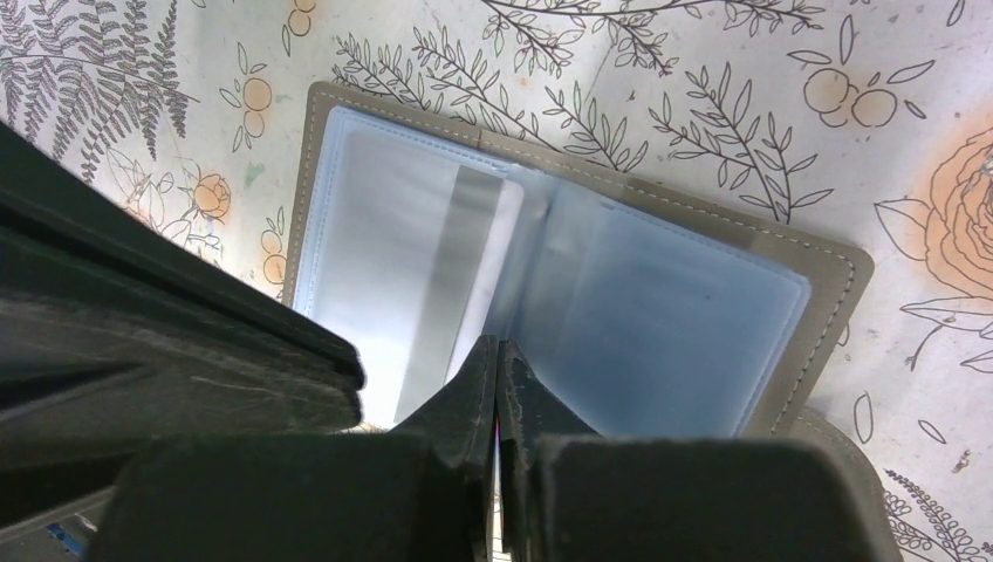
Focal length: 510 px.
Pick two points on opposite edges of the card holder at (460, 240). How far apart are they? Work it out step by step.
Actual size: about 16.5 cm
Opposite edges: (291, 234), (804, 394)
Size in pixels = sqrt((804 - 291)^2 + (394 - 234)^2) = 537 px
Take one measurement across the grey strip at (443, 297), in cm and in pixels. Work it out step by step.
Actual size: about 1.2 cm
Opposite edges: (427, 293), (466, 303)
Size in pixels = sqrt((466 - 427)^2 + (303 - 293)^2) = 40 px
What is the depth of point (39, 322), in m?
0.070
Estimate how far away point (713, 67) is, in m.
0.121
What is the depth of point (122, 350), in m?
0.075
